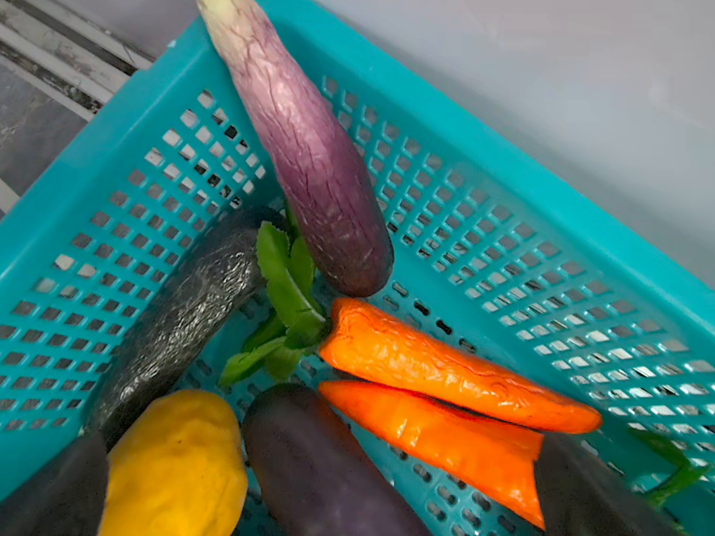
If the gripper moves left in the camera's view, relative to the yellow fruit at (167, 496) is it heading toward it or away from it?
toward it
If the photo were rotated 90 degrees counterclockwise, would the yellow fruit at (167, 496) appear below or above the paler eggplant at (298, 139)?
below
